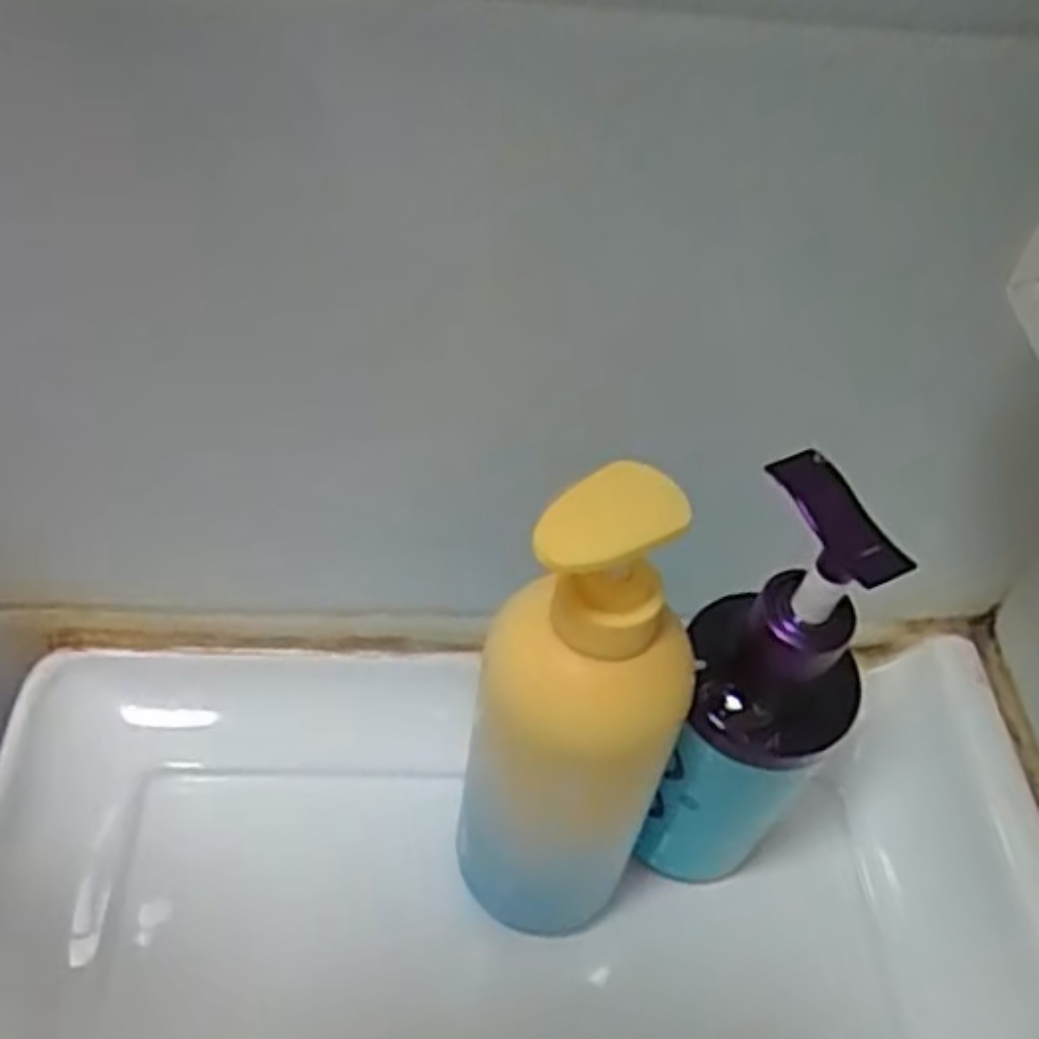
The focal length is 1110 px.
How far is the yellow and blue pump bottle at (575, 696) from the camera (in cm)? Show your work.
Opposite edges: (658, 468), (506, 926)
Actual size ≈ 18.1 cm
Size in the image = √((658 - 506)² + (926 - 468)²) = 483 px
Distance = focal length × actual size / size in the image = 1110 × 18.1 / 483 = 41.6 cm
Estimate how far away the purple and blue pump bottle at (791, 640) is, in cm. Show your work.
Opposite edges: (832, 463), (672, 879)
Actual size ≈ 17.6 cm
Size in the image = √((832 - 672)² + (879 - 463)²) = 446 px
Distance = focal length × actual size / size in the image = 1110 × 17.6 / 446 = 43.8 cm
